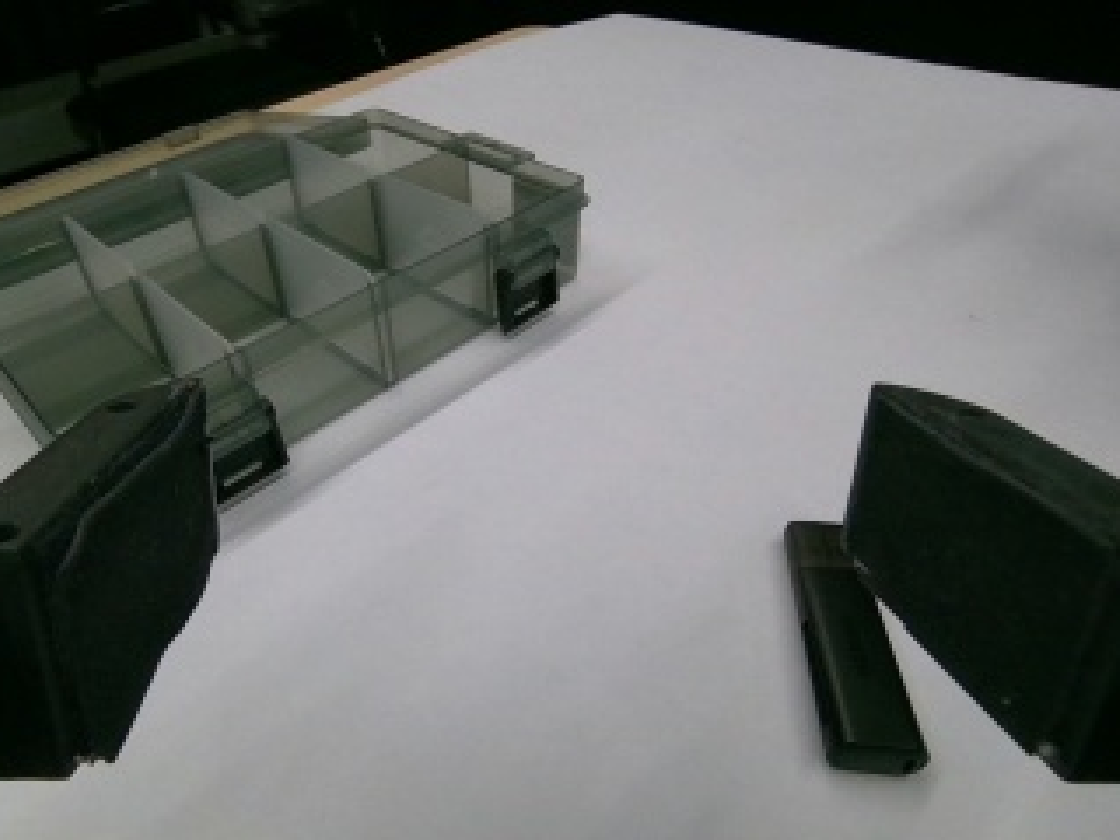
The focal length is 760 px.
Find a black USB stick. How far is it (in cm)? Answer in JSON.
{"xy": [869, 722], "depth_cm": 15.0}
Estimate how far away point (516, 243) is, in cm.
26.0
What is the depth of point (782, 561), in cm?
19.3
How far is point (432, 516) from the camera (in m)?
0.211
